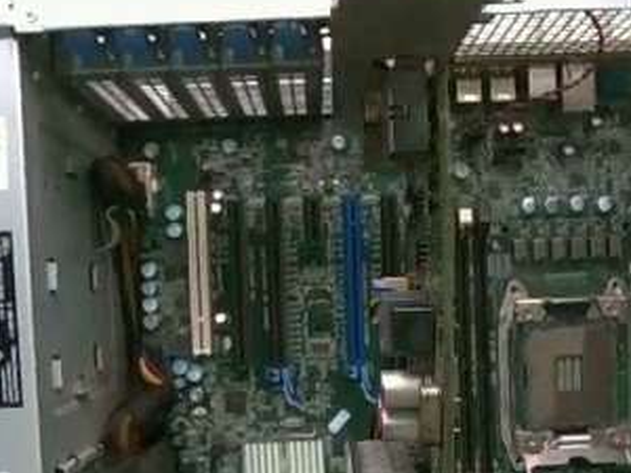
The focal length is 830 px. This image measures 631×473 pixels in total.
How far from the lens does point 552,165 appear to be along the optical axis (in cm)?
45.1

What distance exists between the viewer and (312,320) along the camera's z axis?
44.6cm

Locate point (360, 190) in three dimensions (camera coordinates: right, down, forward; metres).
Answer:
(0.025, -0.024, 0.451)

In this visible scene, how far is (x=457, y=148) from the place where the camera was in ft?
1.483

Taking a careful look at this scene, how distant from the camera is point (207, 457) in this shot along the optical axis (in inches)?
17.38

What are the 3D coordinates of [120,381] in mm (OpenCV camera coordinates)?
(-100, 75, 426)

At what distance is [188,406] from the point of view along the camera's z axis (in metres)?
0.444

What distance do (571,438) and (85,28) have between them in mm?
315

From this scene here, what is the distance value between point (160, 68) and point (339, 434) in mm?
213

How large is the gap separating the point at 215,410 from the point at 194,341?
0.042m

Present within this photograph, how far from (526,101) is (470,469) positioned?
0.198 m

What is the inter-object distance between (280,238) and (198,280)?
49 mm

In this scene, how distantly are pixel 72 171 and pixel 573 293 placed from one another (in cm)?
26.5

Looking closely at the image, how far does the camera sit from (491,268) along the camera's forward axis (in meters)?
0.448

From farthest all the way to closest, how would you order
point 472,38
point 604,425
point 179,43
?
point 604,425 > point 472,38 > point 179,43

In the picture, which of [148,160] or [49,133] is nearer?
[49,133]

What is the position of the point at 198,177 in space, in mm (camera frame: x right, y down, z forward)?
(-62, -31, 452)

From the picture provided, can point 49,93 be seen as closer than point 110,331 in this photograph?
Yes

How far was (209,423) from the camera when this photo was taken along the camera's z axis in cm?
44.2

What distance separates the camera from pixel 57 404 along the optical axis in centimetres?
32.4

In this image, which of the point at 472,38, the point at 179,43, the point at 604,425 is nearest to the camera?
the point at 179,43

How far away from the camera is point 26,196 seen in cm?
30.7

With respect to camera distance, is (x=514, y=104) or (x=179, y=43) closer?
(x=179, y=43)
